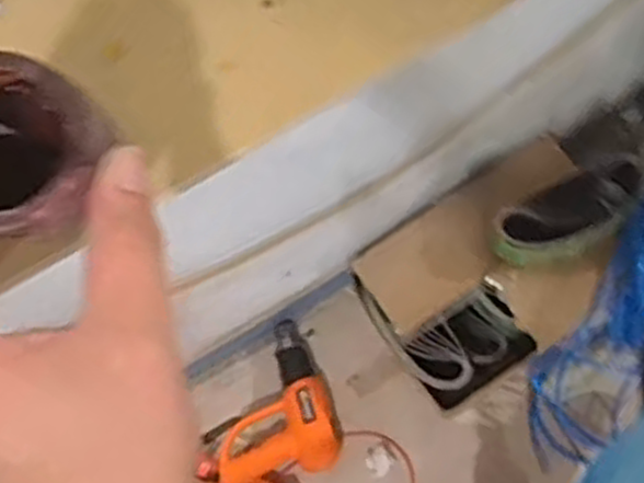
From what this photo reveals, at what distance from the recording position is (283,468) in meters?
1.461

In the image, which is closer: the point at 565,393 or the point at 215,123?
the point at 215,123

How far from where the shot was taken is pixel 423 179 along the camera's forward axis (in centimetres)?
136.0

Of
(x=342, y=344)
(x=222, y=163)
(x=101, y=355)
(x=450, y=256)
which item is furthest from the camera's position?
(x=342, y=344)

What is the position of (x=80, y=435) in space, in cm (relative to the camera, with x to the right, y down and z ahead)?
(-7.1, 5.8, 26.2)

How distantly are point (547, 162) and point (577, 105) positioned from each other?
112 millimetres

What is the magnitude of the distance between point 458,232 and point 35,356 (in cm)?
117.3

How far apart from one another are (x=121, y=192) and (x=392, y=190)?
43.38 inches

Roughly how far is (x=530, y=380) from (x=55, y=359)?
51.70 inches

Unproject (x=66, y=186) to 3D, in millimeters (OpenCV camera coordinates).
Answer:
(-76, -16, 262)

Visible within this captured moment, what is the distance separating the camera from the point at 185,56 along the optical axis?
34.9cm

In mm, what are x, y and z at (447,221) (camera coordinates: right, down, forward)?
(209, -33, 1382)

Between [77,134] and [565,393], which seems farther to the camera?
[565,393]

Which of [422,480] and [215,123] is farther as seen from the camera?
[422,480]

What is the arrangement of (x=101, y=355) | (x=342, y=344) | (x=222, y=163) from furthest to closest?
1. (x=342, y=344)
2. (x=222, y=163)
3. (x=101, y=355)

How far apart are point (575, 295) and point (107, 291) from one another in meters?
1.289

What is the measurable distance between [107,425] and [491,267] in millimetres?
1200

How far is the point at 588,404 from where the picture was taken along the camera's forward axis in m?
1.463

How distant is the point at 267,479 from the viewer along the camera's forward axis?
1.461 m

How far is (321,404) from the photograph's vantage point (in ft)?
4.823

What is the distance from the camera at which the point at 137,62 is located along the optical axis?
34.9cm

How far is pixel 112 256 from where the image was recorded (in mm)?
266

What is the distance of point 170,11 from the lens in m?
0.353
